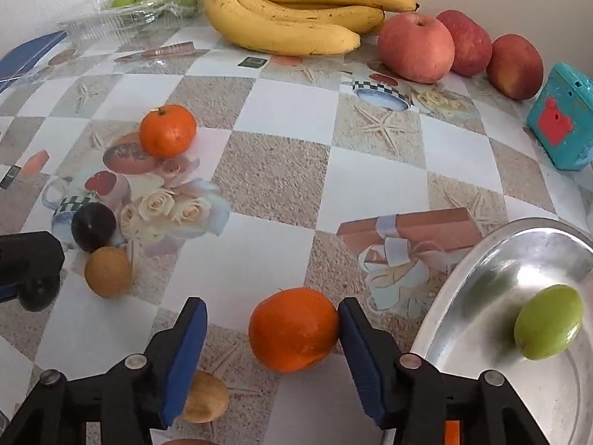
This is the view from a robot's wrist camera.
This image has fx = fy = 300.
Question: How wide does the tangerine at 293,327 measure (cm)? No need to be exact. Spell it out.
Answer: Three centimetres

